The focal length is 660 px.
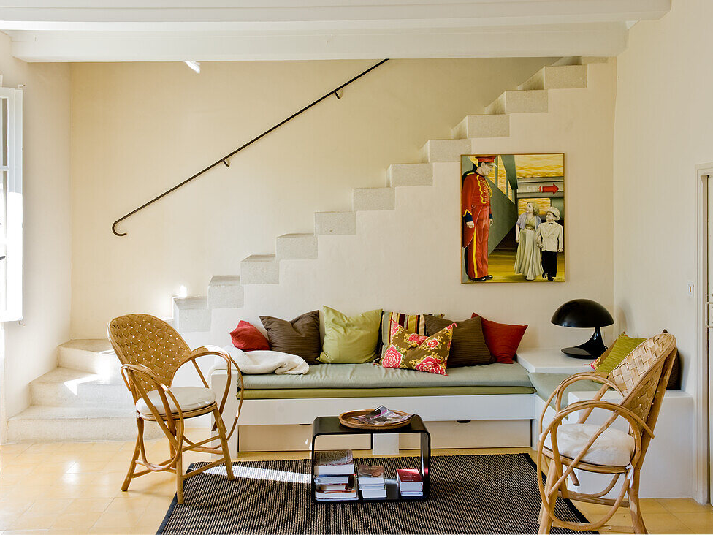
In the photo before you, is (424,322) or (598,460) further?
(424,322)

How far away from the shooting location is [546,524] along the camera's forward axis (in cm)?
325

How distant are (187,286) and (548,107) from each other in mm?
3445

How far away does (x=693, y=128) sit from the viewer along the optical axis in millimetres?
3883

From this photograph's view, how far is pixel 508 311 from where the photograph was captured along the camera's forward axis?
5.33 meters

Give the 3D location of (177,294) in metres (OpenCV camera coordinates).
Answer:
(-1.63, 0.24, 5.96)

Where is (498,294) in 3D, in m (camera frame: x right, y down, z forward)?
(1.14, 0.22, 5.34)

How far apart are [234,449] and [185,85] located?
10.8ft

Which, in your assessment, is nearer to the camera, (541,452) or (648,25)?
(541,452)

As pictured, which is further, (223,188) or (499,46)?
(223,188)

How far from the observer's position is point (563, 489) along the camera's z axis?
3.34 metres

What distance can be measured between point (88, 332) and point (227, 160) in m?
2.02

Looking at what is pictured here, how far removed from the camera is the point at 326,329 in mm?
5136

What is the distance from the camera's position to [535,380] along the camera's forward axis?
4577 millimetres

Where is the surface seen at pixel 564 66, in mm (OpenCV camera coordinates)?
(1613, -1558, 5164)

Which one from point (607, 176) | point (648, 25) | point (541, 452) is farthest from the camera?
point (607, 176)

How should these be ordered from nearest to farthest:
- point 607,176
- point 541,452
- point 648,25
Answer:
point 541,452 < point 648,25 < point 607,176

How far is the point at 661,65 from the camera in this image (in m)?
4.28

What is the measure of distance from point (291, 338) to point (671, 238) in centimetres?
272

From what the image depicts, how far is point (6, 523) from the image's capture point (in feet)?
11.4

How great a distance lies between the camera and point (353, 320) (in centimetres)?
516

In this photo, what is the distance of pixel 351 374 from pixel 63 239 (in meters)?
2.92

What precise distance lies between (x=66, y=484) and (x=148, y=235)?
255cm
